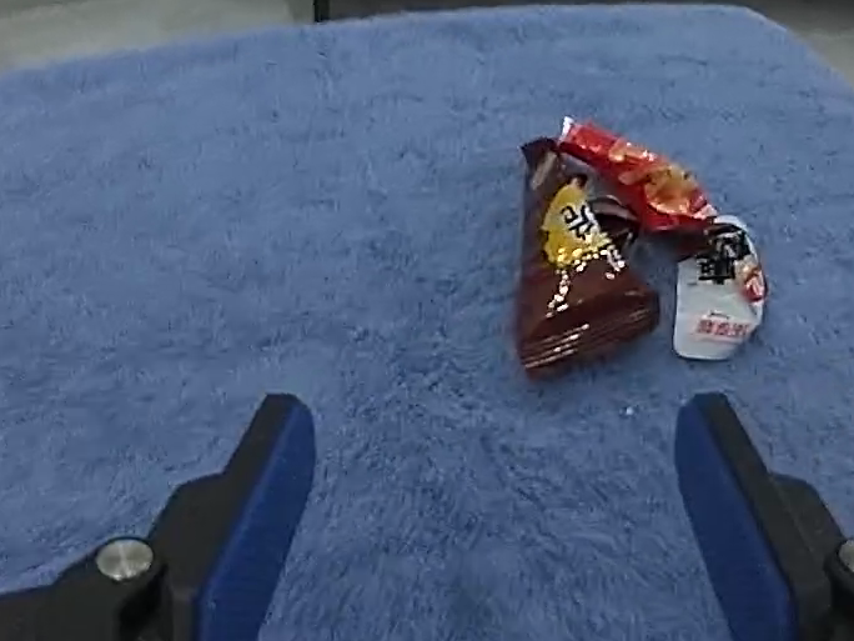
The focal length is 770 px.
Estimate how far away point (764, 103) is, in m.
0.399
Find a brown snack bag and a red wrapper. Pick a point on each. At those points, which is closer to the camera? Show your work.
Brown snack bag: pixel (579, 304), depth ~ 23.8 cm
Red wrapper: pixel (656, 191), depth ~ 28.3 cm
Depths: 23.8 < 28.3
Answer: brown snack bag
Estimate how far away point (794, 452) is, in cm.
23.4
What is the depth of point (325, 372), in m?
0.240
